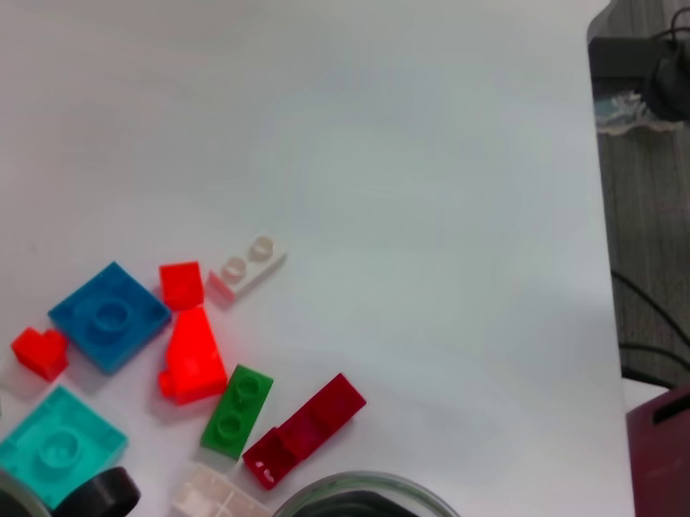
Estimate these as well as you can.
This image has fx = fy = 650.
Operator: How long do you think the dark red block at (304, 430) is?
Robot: 0.048 m
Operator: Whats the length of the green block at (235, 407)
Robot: 0.032 m
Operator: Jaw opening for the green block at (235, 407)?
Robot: 0.015 m
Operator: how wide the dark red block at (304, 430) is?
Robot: 0.015 m
